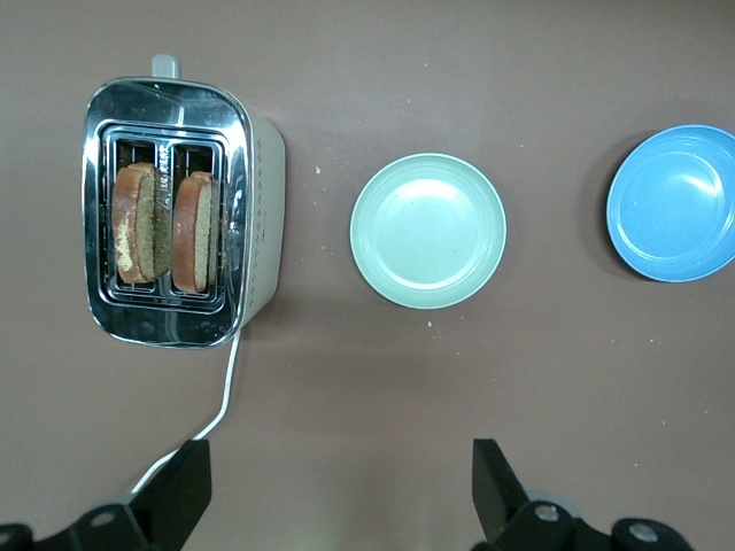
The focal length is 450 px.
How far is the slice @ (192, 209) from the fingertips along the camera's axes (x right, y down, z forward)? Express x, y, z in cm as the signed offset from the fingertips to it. [-13.9, -12.1, 20.5]
